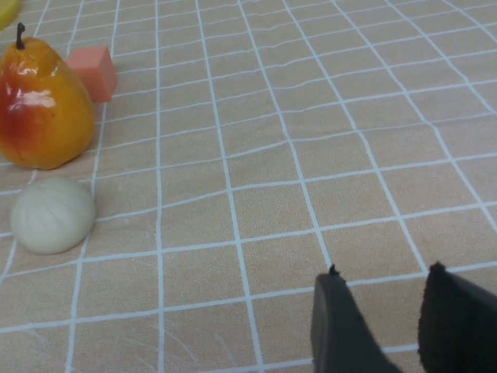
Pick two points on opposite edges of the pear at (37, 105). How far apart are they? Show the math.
True span ≈ 8.0 cm
Edges: (1, 153), (68, 65)
Apparent span = √((68 - 1)² + (153 - 65)²) = 111 px
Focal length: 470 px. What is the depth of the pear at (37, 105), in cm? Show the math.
Distance = focal length · true span / apparent span = 470 · 8.0 / 111 = 33.9 cm
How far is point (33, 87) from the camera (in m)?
0.319
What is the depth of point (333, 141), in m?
0.343
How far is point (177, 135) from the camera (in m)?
0.374
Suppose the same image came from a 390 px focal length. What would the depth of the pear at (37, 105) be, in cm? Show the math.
Distance = focal length · true span / apparent span = 390 · 8.0 / 111 = 28.1 cm
